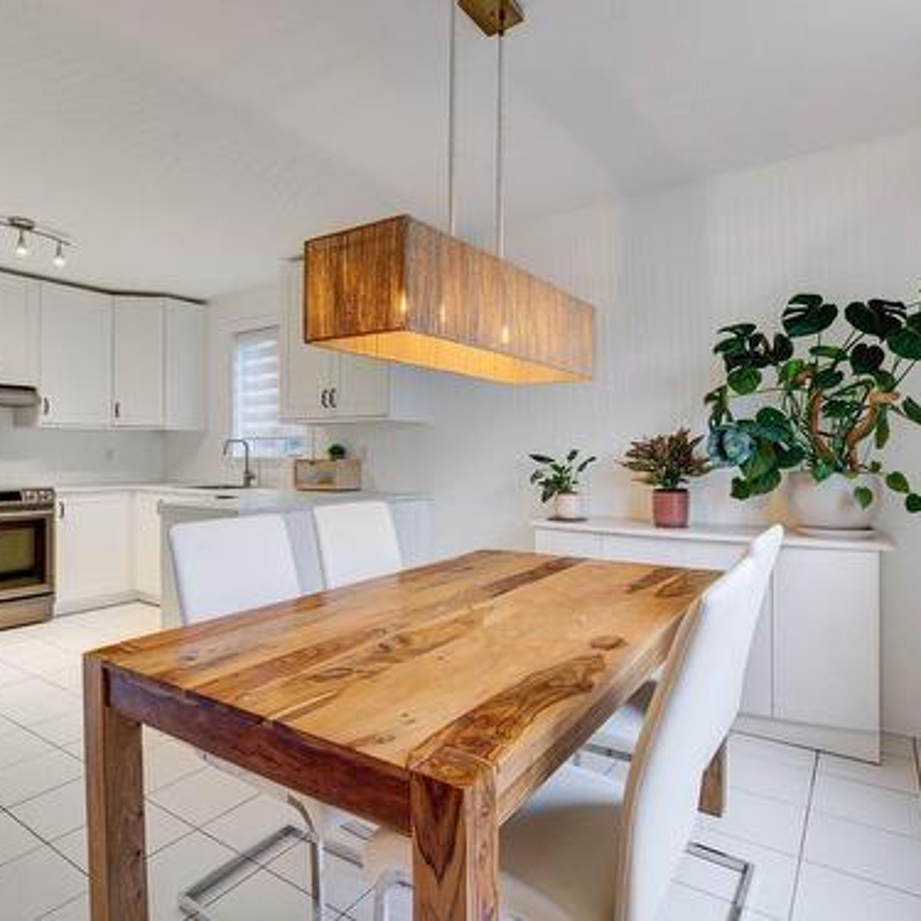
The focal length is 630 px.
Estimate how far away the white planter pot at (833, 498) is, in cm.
242.8
